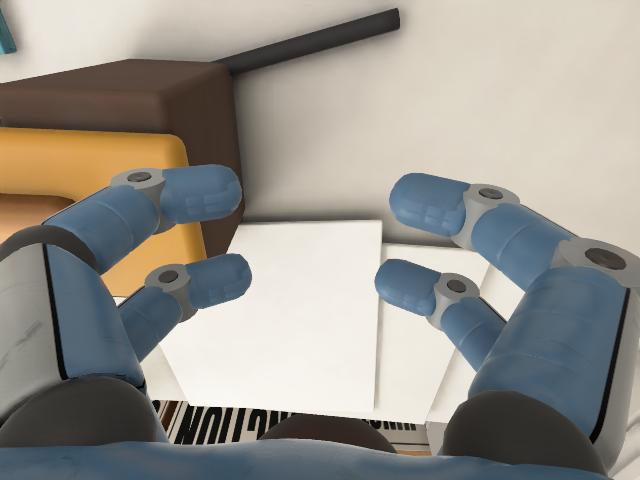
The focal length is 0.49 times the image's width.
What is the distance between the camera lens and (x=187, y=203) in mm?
101

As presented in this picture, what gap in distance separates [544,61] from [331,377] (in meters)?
0.499

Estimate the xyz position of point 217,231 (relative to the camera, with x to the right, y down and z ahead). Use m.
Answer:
(-0.090, -0.007, 0.288)

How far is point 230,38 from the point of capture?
0.301m

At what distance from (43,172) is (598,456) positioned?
0.810 ft

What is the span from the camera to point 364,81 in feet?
1.046

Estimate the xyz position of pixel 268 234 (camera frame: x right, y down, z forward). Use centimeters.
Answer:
(-6.2, -0.7, 39.6)

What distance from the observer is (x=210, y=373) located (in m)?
0.563

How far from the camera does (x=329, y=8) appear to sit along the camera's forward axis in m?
0.287

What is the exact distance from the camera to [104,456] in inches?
1.37

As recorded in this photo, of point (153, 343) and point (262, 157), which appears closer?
point (153, 343)

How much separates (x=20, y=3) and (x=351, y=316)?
0.475 m

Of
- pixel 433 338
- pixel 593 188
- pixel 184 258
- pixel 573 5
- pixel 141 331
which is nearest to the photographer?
pixel 141 331

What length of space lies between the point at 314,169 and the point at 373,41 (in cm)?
13.6

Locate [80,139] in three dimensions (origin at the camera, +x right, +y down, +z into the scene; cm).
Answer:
(-12.9, -5.4, 17.7)

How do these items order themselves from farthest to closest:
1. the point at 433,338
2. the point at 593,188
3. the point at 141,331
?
the point at 433,338
the point at 593,188
the point at 141,331

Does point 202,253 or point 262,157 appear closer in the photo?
point 202,253

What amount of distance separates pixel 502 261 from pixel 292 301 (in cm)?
38.7

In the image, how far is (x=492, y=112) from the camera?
33.3 centimetres

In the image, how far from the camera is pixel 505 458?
0.127ft

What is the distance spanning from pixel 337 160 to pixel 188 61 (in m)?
0.172

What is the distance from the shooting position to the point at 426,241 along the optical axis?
422mm

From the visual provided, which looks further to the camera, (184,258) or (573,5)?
(573,5)
